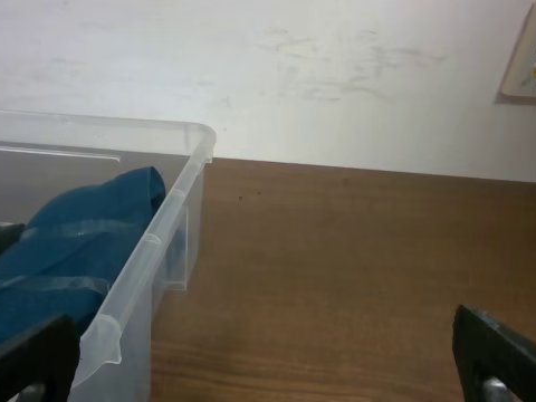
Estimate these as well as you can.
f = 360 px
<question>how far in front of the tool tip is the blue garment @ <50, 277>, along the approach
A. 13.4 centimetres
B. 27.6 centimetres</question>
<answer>A</answer>
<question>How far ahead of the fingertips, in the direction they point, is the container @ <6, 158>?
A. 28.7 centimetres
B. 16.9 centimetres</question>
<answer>A</answer>
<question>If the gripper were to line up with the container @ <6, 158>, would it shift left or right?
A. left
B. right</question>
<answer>A</answer>
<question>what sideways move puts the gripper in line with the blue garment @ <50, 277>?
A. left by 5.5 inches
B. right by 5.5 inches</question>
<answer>A</answer>
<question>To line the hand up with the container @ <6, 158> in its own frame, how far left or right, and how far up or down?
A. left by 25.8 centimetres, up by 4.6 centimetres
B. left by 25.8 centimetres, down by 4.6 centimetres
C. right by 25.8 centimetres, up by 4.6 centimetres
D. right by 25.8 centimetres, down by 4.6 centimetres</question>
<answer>B</answer>
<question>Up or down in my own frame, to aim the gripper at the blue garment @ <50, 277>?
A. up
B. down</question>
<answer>B</answer>
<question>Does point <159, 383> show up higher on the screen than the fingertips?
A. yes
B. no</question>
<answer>B</answer>
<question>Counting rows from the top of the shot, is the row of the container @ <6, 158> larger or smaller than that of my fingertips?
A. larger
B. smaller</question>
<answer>B</answer>
